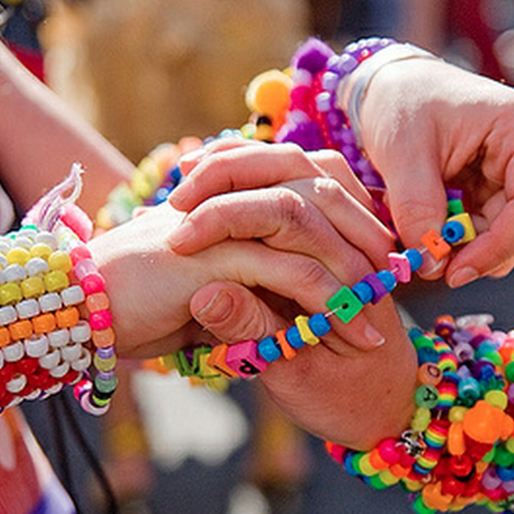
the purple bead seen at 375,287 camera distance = 0.425 m
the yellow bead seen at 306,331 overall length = 0.012 m
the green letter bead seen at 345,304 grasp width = 0.010 m
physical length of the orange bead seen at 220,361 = 0.012 m
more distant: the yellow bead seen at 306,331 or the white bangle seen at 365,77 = the white bangle
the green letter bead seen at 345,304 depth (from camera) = 0.424 m
